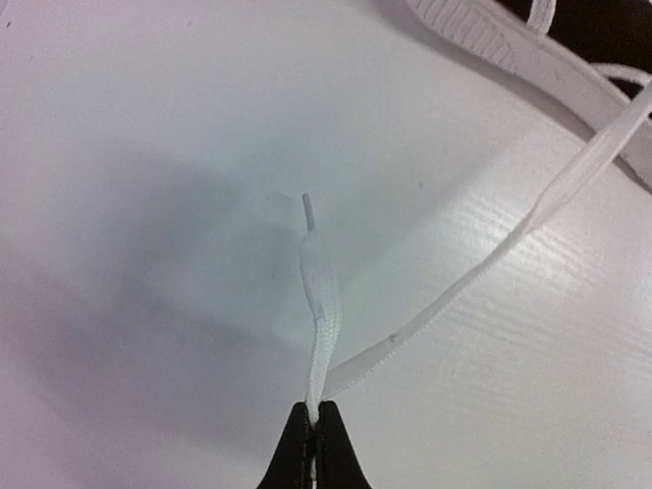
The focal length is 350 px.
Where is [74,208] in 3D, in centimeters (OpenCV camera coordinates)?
(-13.4, -1.7, 16.0)

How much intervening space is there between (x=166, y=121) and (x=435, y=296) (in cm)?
14.9

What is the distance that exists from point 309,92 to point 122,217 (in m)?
0.109

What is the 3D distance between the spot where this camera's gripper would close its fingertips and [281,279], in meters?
0.068

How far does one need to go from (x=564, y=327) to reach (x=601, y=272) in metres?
0.034

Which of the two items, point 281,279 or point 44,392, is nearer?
point 281,279

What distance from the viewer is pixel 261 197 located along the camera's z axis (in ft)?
0.487

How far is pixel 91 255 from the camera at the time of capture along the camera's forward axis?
0.160 metres

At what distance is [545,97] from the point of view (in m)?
0.132

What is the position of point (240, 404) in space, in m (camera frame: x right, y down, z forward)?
(-0.037, 0.081, 0.154)

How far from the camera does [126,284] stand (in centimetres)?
15.8

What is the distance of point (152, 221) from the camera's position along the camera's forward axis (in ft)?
0.508

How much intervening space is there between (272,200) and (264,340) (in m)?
0.063

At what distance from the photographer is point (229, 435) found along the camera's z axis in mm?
156

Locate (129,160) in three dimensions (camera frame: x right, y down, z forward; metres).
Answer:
(-0.094, -0.039, 0.155)

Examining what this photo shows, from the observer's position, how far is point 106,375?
163 millimetres

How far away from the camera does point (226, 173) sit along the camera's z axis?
5.89 inches

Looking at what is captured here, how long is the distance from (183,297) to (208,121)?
0.083 m

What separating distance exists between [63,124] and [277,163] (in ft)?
0.450

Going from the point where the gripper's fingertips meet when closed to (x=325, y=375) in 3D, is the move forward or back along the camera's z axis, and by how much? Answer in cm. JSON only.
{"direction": "forward", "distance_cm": 5.5}

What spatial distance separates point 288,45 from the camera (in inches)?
5.67

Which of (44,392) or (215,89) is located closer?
(215,89)

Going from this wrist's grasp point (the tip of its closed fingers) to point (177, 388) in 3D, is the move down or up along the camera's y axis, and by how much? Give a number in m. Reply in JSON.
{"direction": "down", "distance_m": 0.024}

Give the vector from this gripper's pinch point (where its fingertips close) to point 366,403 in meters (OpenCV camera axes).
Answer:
(0.023, 0.024, 0.054)
